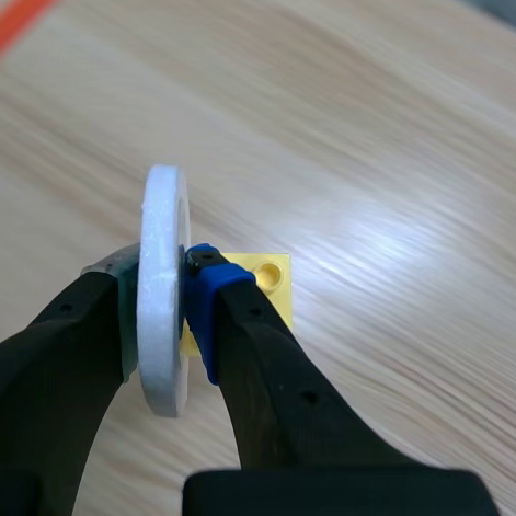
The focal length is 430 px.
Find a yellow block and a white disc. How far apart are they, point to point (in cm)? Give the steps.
Yellow block: at (268, 266), depth ≈ 14.3 cm
White disc: at (164, 209), depth ≈ 10.4 cm
Difference in the image plane ≈ 3.4 cm
Depth difference = 14.3 − 10.4 = 3.9 cm
Total distance = √(difference in the image plane² + depth difference²) = √(3.4² + 3.9²) = 5.2 cm
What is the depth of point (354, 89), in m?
0.24
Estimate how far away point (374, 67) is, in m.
0.24
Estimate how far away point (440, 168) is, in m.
0.23
